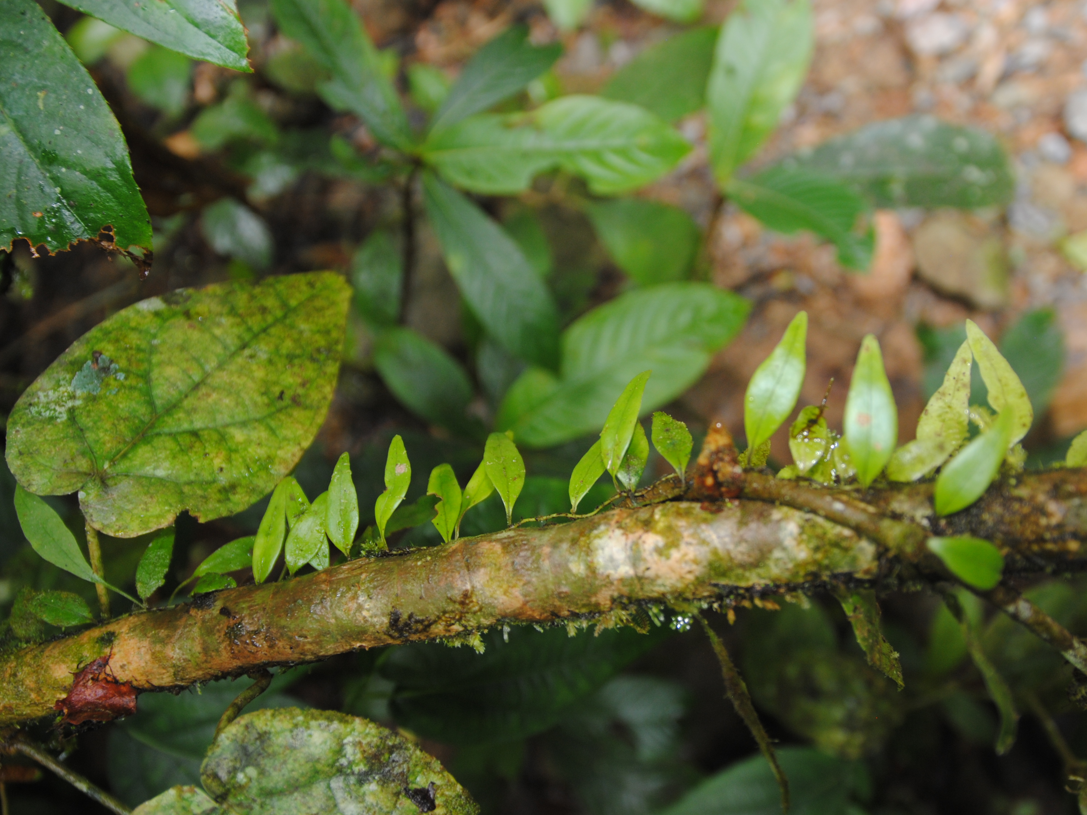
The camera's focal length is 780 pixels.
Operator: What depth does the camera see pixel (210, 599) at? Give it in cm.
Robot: Approx. 19.8 cm
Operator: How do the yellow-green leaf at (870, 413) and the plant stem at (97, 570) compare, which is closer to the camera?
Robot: The yellow-green leaf
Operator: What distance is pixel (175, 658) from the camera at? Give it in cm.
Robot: Approx. 19.1 cm
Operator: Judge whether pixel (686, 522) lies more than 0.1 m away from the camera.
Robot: Yes
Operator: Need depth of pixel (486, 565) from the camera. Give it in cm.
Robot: Approx. 18.1 cm
